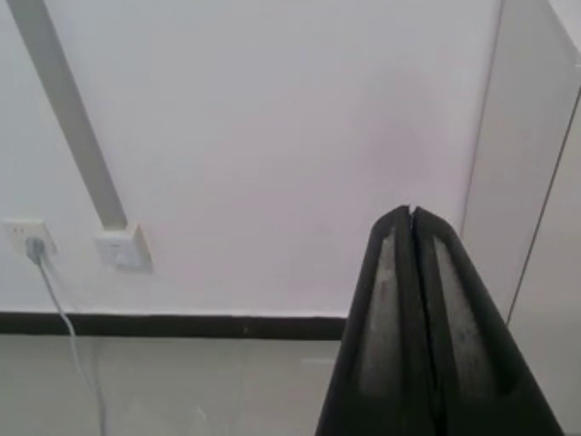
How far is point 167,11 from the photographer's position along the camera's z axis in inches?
25.98

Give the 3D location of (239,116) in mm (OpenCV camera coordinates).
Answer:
(-65, -131, 740)

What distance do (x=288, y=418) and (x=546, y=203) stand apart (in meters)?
0.643

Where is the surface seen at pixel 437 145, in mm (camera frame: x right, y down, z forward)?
(198, -98, 736)

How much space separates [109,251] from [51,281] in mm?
167

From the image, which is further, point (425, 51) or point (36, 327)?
point (36, 327)

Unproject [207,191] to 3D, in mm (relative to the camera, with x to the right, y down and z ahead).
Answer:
(-120, -37, 828)

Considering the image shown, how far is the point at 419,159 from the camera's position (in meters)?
0.753

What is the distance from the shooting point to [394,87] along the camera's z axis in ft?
2.265

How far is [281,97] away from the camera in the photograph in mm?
717

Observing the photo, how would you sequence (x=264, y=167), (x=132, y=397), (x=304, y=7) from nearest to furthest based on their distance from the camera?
(x=304, y=7) → (x=264, y=167) → (x=132, y=397)

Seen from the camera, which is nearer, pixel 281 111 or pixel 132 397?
pixel 281 111

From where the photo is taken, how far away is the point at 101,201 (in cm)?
83.7

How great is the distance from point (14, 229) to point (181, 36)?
0.443m

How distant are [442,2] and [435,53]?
58mm

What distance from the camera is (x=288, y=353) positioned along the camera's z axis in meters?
1.020

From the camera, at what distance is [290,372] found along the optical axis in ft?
3.271

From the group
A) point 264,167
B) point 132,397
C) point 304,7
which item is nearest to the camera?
point 304,7

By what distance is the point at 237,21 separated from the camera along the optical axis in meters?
0.660

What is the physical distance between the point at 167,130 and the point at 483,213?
426 millimetres

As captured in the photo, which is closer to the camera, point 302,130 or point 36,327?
point 302,130

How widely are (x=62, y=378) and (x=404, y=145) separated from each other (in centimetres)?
73.7

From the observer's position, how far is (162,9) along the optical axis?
659mm
